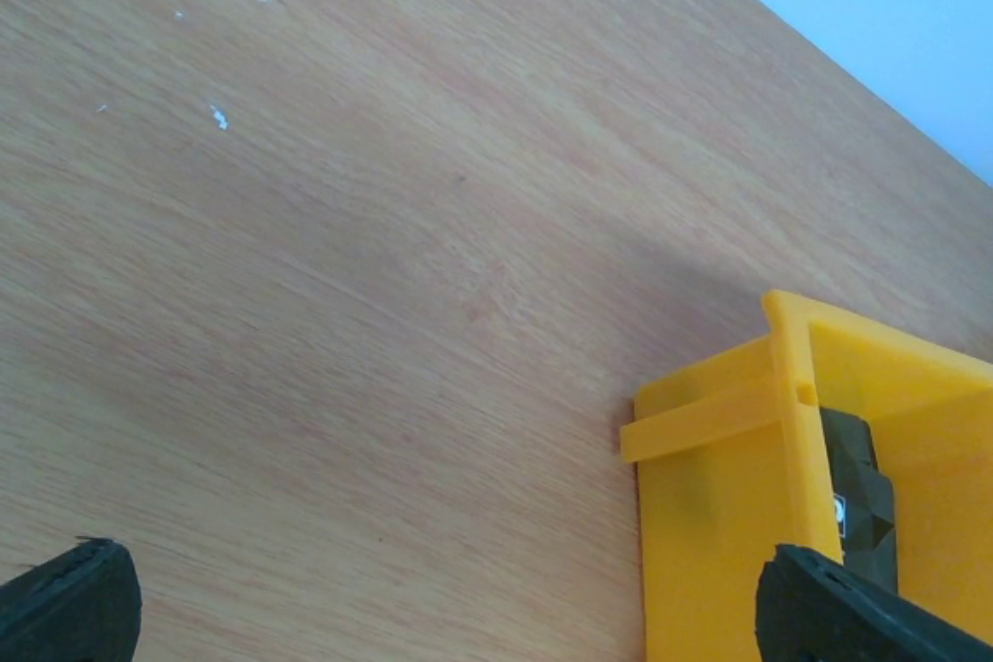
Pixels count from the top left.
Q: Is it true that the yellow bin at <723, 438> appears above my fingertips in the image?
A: Yes.
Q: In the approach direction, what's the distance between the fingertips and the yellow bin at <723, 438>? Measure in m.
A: The approach depth from the fingertips to the yellow bin at <723, 438> is about 0.106 m.
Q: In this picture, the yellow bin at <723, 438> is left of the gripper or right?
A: In this image, the yellow bin at <723, 438> sits on the gripper's right.
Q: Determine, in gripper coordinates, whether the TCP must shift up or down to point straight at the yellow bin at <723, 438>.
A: In the tool frame, pointing straight at the yellow bin at <723, 438> requires the gripper to move down.
